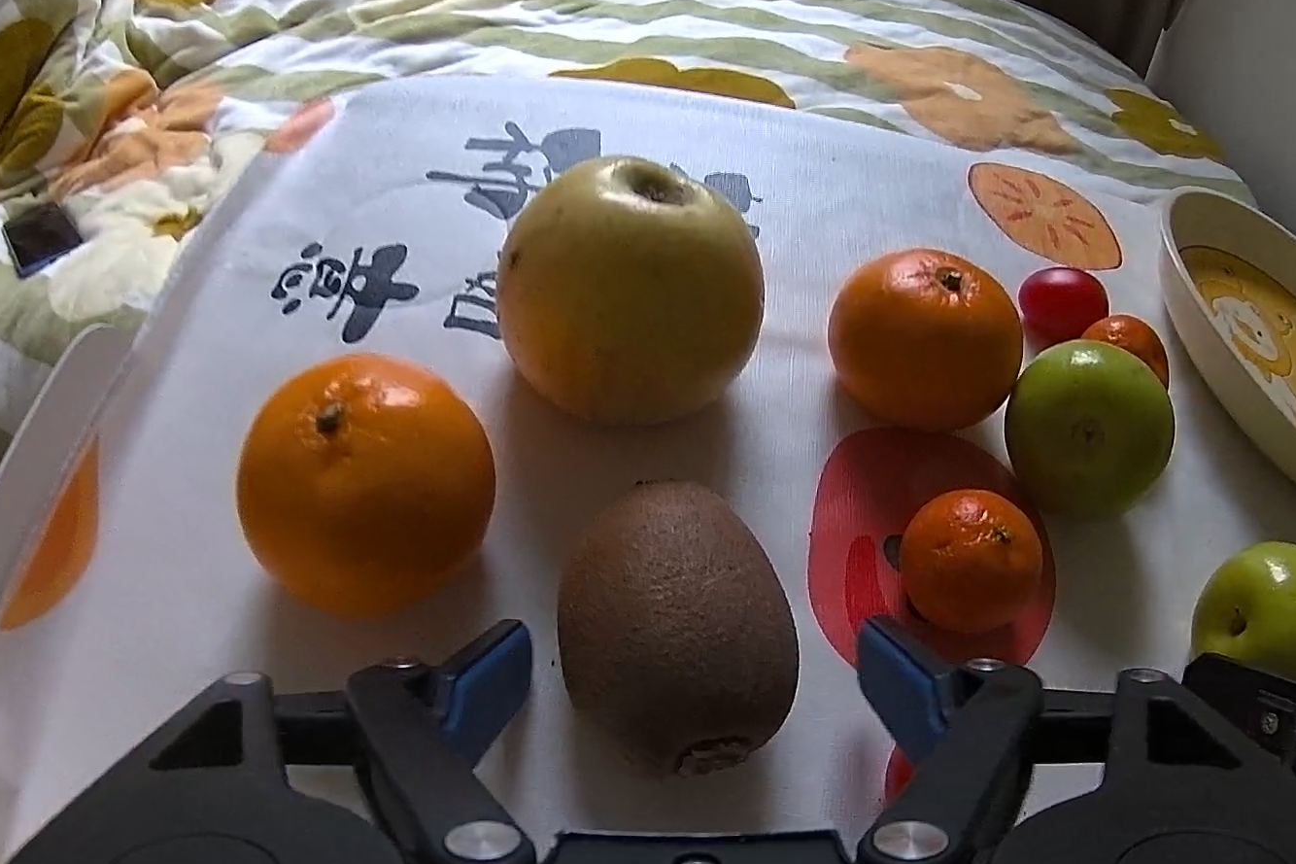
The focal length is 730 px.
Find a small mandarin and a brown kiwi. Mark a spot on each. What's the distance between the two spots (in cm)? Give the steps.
Small mandarin: pixel (972, 560), depth: about 16.4 cm
Brown kiwi: pixel (678, 626), depth: about 13.5 cm
Difference across the image: about 7.0 cm
Depth difference = 16.4 - 13.5 = 2.9 cm
Total distance = sqrt(difference across the image^2 + depth difference^2) = sqrt(7.0^2 + 2.9^2) = 7.6 cm
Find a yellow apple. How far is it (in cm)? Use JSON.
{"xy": [630, 291], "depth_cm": 16.9}
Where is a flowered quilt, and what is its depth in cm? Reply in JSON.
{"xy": [418, 9], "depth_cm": 74.3}
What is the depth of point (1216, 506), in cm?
22.1
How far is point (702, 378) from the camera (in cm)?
18.6
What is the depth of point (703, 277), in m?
0.17
